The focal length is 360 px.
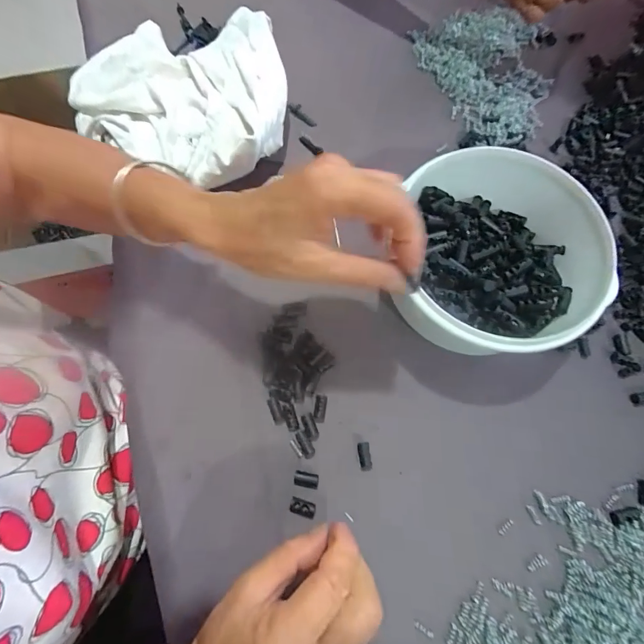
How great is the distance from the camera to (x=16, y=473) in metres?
0.22

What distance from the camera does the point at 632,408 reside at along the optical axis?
0.30 m

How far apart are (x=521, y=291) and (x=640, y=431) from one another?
0.15 metres

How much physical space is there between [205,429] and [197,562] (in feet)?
0.30

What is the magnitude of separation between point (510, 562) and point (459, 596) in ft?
0.15

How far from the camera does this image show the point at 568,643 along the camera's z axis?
247mm

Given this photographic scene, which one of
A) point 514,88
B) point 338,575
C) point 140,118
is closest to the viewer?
point 338,575

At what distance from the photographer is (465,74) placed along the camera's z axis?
15.47 inches

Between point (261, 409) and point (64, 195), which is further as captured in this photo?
point (261, 409)

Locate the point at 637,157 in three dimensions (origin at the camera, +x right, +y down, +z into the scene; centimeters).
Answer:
(31.3, -16.3, 36.0)

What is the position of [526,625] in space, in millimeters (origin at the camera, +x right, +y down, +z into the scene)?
(142, 210, 251)

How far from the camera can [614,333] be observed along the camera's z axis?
319 mm

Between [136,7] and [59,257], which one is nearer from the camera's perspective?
[136,7]

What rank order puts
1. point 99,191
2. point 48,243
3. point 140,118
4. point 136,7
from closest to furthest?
point 99,191 < point 140,118 < point 136,7 < point 48,243

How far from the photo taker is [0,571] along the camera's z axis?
0.19m

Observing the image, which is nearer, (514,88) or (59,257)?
(514,88)

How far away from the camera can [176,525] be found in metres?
0.27

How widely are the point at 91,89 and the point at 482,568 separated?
56.1 centimetres

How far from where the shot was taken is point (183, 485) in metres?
0.28

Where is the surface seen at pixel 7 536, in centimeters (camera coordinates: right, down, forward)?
(-17.3, 11.8, 20.0)

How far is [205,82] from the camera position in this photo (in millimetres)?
338

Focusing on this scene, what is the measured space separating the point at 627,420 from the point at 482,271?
171 mm

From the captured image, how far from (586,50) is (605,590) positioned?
1.787 ft
